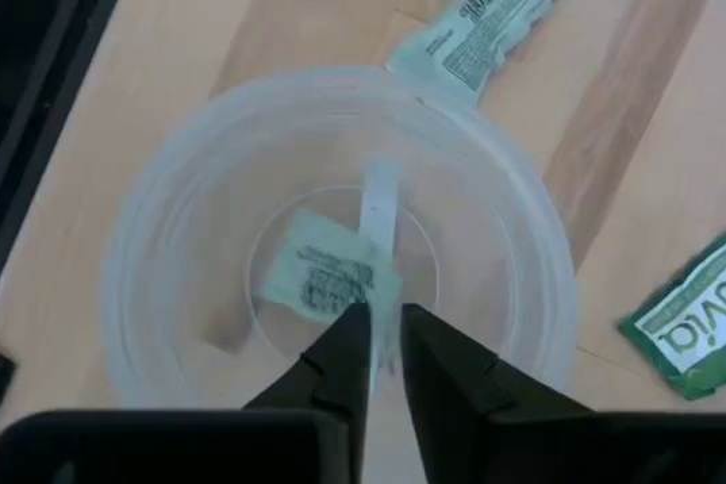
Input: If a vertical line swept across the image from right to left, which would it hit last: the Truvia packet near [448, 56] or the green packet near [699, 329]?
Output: The Truvia packet
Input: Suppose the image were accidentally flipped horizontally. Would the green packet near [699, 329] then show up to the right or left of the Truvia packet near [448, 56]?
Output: Left
